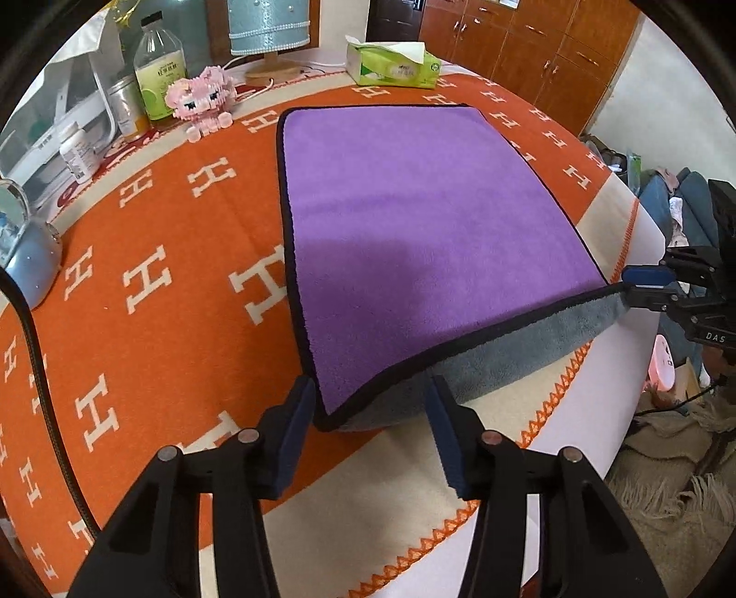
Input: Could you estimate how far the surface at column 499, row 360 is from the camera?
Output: Around 15.4 cm.
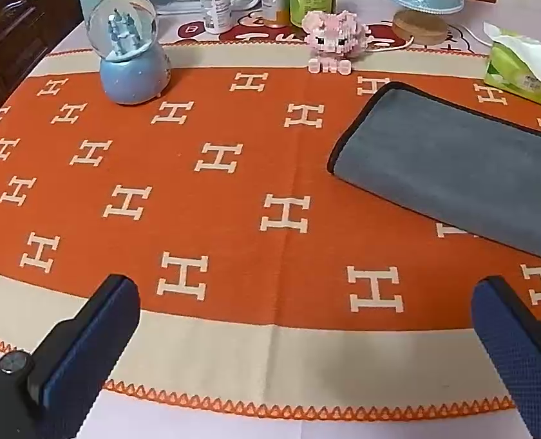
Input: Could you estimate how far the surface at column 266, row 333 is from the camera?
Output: Around 32.4 cm.
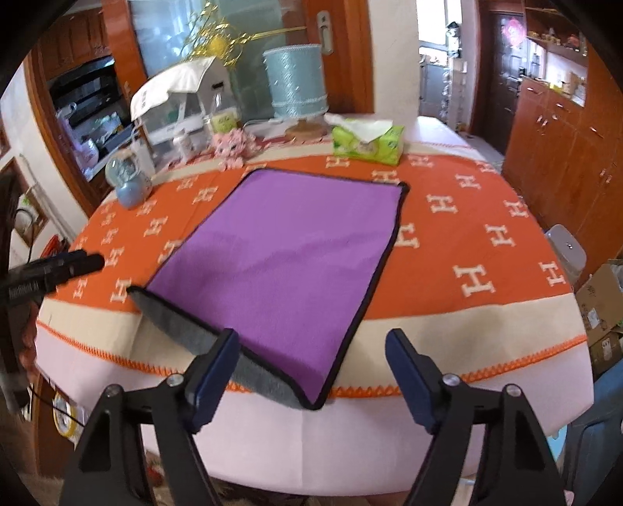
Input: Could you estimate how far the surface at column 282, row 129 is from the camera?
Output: Around 62.6 cm.
